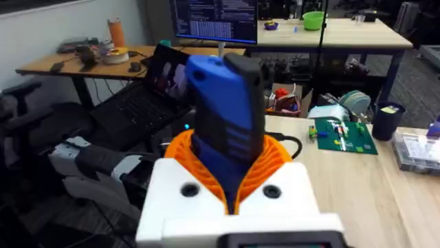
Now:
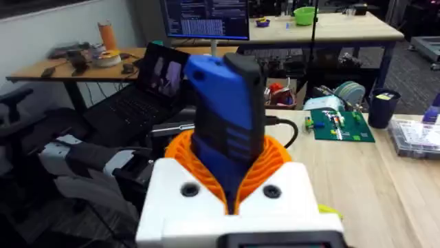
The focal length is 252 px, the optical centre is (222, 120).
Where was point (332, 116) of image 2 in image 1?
[336, 126]
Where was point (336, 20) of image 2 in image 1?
[345, 26]
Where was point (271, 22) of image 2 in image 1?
[280, 25]
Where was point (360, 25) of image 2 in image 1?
[369, 32]
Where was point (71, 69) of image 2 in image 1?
[79, 64]
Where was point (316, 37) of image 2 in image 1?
[324, 43]
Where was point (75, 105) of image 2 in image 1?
[82, 100]
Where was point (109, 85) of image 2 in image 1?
[116, 82]
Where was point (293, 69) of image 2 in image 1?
[299, 74]
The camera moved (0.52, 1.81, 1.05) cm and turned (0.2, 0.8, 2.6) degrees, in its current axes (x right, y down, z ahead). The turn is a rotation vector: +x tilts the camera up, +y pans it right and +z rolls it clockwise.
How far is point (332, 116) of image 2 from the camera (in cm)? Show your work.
Same point in image 1: (336, 126)
Lens distortion: small
Corrected for the turn = (336, 126) rotated by (-0.2, -0.8, -2.6) degrees = (332, 122)
Parallax in y = 122 − 116 = 6 px, too small to triangulate
Depth ≈ 78.6 cm
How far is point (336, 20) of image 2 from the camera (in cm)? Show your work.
Same point in image 1: (345, 26)
Lens distortion: small
Corrected for the turn = (345, 26) rotated by (-0.2, -0.8, -2.6) degrees = (336, 22)
Parallax in y = 22 − 20 = 2 px, too small to triangulate
Depth ≈ 236.0 cm
